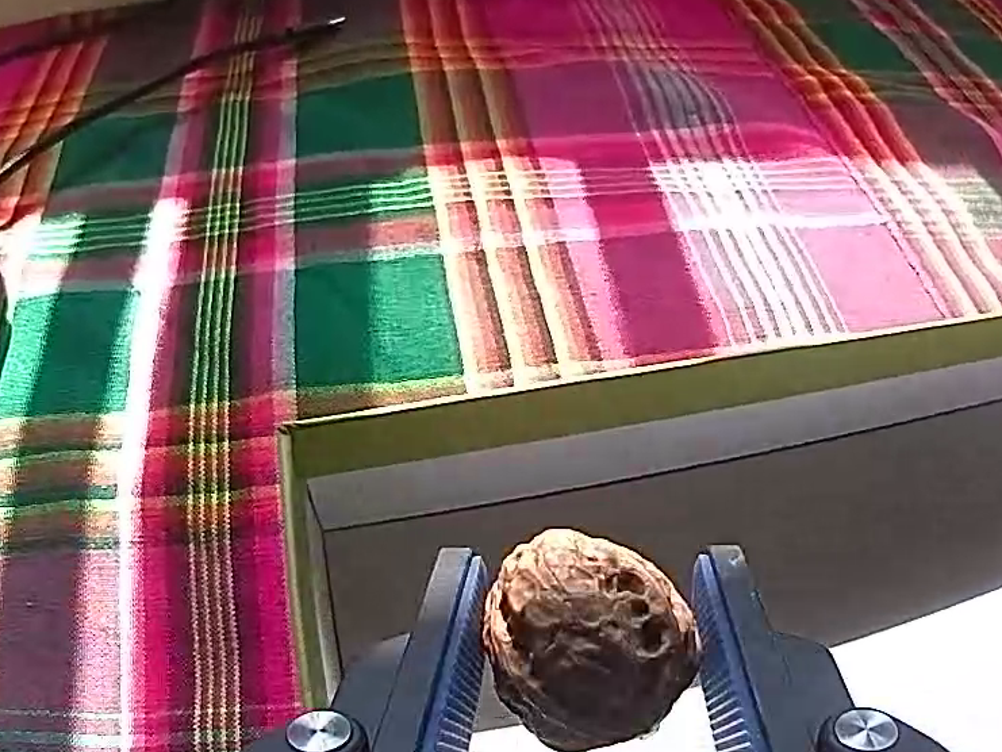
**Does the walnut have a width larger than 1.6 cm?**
Yes

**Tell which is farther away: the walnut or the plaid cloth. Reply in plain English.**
From the camera's viewpoint, the farther of the walnut and the plaid cloth is the plaid cloth.

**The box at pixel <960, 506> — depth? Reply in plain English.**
By my estimate, the box at pixel <960, 506> is 17.1 cm from the camera.

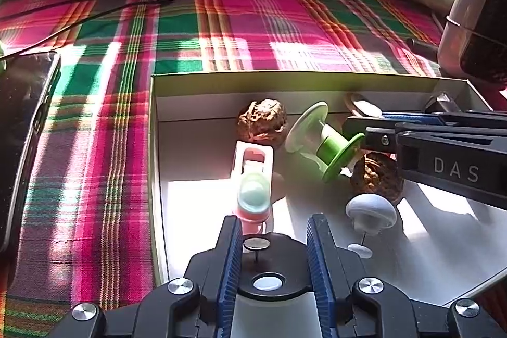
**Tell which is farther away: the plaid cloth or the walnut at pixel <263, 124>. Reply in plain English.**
From the camera's viewpoint, the farther of the plaid cloth and the walnut at pixel <263, 124> is the plaid cloth.

